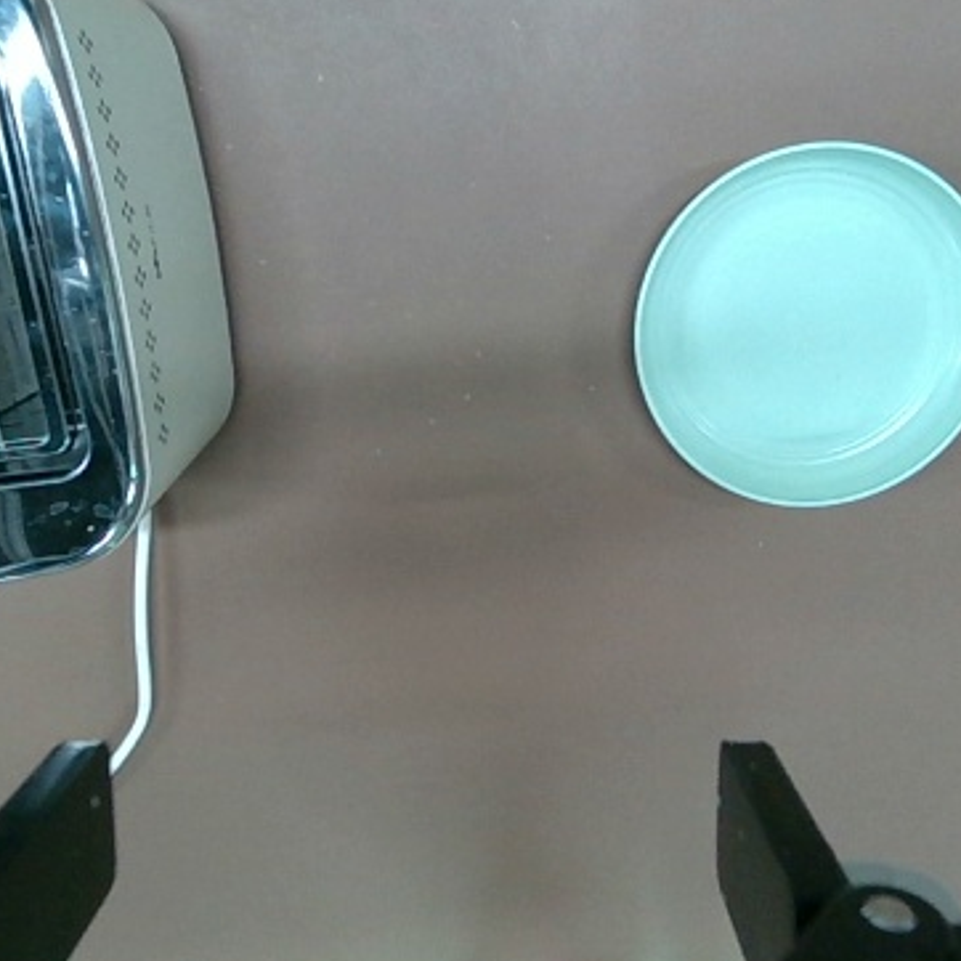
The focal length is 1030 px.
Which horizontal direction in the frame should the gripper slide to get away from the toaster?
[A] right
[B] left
[A] right
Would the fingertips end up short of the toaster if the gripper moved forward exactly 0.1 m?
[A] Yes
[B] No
[A] Yes
